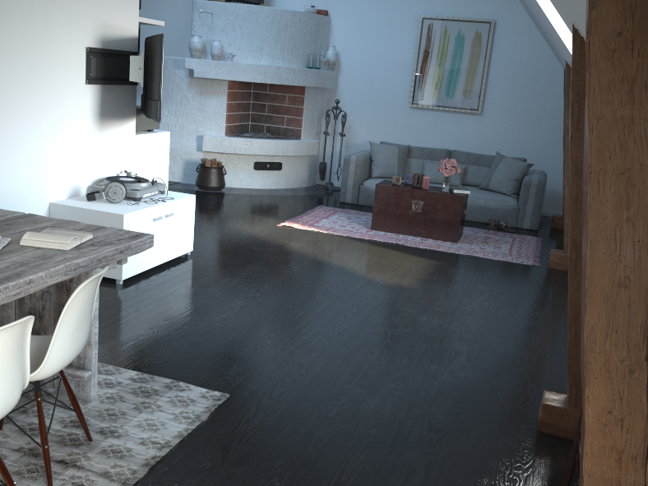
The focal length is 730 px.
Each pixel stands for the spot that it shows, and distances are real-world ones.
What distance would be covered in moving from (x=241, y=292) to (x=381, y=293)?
107 cm

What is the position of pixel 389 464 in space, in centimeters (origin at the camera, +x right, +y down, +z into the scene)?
(27, 93, 304)

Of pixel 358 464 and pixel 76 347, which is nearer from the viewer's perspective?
pixel 76 347

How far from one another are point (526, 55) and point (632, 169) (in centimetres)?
885

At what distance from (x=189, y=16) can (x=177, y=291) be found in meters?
6.65

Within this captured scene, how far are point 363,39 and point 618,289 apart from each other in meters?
9.28

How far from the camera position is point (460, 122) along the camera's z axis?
9.90m

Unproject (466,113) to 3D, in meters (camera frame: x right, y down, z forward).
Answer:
(1.90, -1.73, 9.85)

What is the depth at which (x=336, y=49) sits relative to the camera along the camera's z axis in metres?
10.2

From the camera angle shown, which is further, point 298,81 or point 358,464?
point 298,81

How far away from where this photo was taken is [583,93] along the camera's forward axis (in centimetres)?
316

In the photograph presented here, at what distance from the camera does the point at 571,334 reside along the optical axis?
3363mm

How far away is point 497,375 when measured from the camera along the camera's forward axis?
413cm

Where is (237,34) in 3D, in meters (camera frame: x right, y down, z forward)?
(-1.10, -2.64, 9.27)

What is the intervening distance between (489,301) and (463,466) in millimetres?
2616

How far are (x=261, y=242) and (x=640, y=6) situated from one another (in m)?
5.70

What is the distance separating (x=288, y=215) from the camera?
8094mm

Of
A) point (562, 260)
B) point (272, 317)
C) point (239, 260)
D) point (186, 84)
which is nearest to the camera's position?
point (272, 317)

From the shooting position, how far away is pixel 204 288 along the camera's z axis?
5.19 metres

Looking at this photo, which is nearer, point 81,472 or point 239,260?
point 81,472

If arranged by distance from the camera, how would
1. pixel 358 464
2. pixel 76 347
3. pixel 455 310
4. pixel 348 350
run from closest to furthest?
1. pixel 76 347
2. pixel 358 464
3. pixel 348 350
4. pixel 455 310

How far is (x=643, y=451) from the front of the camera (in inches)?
50.5

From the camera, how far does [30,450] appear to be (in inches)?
112
